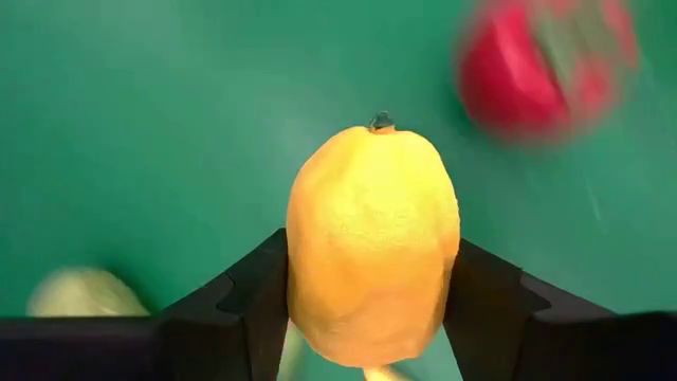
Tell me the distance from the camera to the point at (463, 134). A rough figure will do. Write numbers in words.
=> Nineteen centimetres
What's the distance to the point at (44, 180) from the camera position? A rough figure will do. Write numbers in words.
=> Twenty-five centimetres
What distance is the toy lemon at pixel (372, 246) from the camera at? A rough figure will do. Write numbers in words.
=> Eight centimetres
